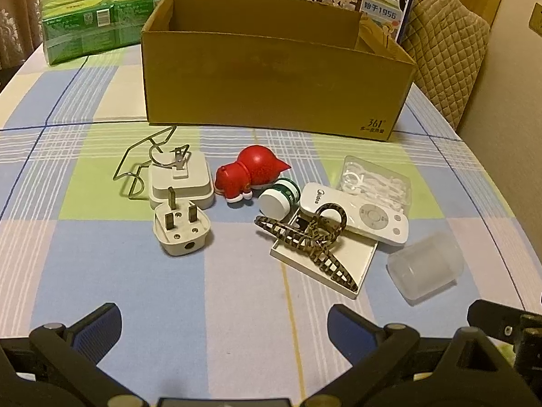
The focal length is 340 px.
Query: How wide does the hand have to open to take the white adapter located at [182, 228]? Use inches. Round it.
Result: 2 in
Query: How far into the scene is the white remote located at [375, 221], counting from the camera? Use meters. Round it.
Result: 0.31 m
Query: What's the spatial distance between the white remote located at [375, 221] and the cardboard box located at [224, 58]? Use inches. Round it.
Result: 9 in
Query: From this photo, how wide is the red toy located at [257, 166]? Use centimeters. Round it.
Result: 4 cm
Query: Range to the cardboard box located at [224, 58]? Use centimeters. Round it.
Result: 34 cm
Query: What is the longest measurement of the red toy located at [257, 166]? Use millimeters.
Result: 67 mm
